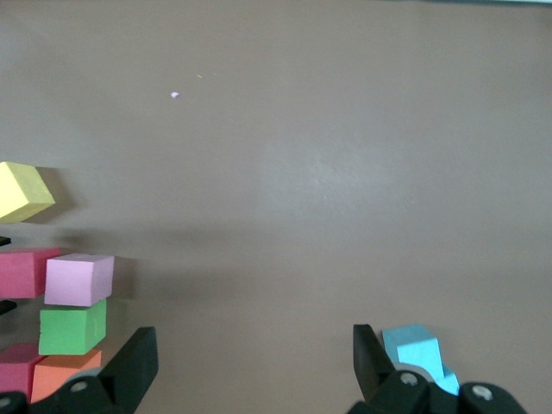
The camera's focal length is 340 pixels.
Question: As the wrist camera sees it, which direction, right or left, brings the gripper toward contact with the yellow block at (26, 196)?
Answer: Left.

Question: Nudging the green block at (72, 329) sideways with fingers on its left side in the camera's view: toward the gripper or away from the gripper?
Answer: Toward the gripper.

Question: To drag the yellow block at (26, 196) toward the middle of the image, which side of it do you hold, right or left?
Answer: Right.

